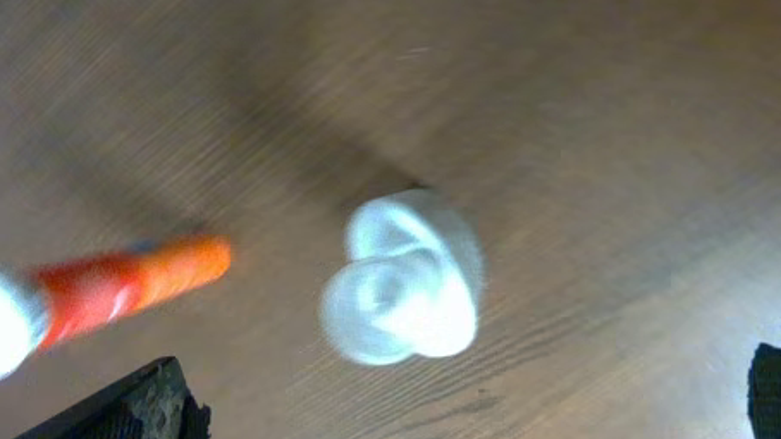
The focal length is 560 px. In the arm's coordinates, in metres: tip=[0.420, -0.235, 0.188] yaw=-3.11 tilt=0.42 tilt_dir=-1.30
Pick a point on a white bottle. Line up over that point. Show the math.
White bottle: at (403, 296)
Where the gripper would land: (488, 244)
Error right in the image ≈ -0.019 m
Error up in the image ≈ 0.002 m
Image right, in the arm's axes = (cos(yaw), sin(yaw)) = (cos(-3.11), sin(-3.11)) = (-1.000, -0.032)
Image up, in the arm's axes = (-sin(yaw), cos(yaw)) = (0.032, -1.000)
Move = error right × image right + error up × image up = -0.019 × (-1.000, -0.032) + 0.002 × (0.032, -1.000) = (0.019, -0.001) m
Target = tip + move = (0.420, -0.235) + (0.019, -0.001) = (0.439, -0.236) m
Length of the move = √(0.019² + (-0.001)²) = 0.019 m
Lined up before the move (within 0.02 m)? 0.019 < 0.02, so yes
